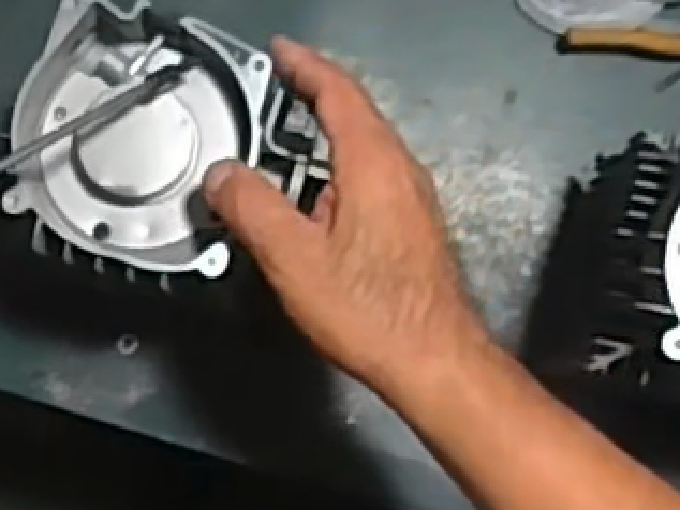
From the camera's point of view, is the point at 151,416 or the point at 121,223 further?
the point at 151,416

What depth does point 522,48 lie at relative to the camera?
29.27 inches

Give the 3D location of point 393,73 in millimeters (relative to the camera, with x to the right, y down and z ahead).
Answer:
(31, -110, 738)

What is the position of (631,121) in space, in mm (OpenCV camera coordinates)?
(171, -80, 754)

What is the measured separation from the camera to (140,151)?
0.531 m

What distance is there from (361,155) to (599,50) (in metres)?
0.309

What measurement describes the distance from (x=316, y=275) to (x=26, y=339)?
305 millimetres

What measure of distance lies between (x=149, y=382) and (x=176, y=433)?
3.5 cm

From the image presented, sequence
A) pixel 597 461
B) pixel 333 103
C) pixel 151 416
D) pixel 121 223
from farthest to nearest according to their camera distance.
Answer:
1. pixel 151 416
2. pixel 121 223
3. pixel 333 103
4. pixel 597 461

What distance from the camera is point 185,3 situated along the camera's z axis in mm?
735

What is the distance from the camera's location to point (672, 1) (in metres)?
0.744

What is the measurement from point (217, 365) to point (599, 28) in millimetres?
299

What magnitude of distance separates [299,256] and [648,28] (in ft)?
1.181

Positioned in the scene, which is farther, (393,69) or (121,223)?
(393,69)

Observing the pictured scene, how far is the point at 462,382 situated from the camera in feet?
1.466

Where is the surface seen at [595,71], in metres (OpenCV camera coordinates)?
(0.149, -0.110, 0.748)

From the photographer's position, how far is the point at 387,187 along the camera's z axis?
476 millimetres

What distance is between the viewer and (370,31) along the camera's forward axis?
738 millimetres

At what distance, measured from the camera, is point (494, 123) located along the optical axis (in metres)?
0.740

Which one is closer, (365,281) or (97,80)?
(365,281)

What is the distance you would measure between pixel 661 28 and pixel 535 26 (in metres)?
0.071

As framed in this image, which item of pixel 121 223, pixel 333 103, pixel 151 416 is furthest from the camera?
pixel 151 416

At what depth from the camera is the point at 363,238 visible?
466 millimetres
